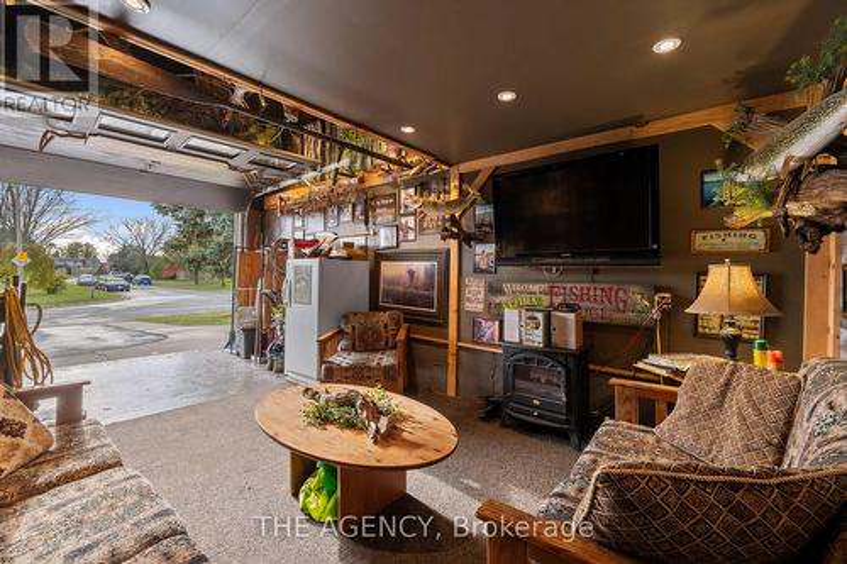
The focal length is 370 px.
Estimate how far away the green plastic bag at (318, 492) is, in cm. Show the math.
Opposite edges: (319, 461), (319, 522)
Real size ~ 34.3 cm
Size in the image = 522 - 461 = 61 px
Depth = focal length * real size / size in the image = 370 * 34.3 / 61 = 208.0 cm
